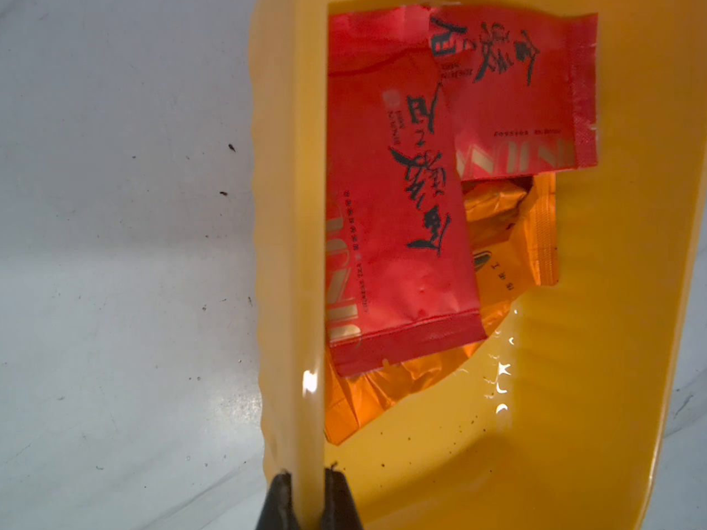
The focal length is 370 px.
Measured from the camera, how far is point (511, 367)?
24.9 centimetres

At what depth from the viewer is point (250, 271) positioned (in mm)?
189

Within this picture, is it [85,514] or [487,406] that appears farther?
[487,406]

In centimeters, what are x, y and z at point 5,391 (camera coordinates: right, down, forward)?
(-17.0, 5.8, 15.4)

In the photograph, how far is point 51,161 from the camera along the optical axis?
0.491ft

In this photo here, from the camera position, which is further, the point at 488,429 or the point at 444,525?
the point at 488,429

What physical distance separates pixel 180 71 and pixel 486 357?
222 millimetres

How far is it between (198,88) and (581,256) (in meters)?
0.20

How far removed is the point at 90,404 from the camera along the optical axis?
0.17 meters

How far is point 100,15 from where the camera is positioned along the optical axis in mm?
149

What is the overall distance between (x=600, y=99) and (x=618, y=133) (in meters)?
0.02

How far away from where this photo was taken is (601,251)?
0.20 meters

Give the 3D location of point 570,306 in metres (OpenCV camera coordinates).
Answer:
(0.108, 0.020, 0.215)

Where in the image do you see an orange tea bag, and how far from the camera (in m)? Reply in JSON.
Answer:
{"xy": [517, 231], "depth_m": 0.194}

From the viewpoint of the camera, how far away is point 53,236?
0.15 meters

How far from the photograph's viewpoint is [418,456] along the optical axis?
0.23 meters

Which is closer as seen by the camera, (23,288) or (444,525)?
(23,288)

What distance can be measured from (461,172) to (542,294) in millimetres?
99
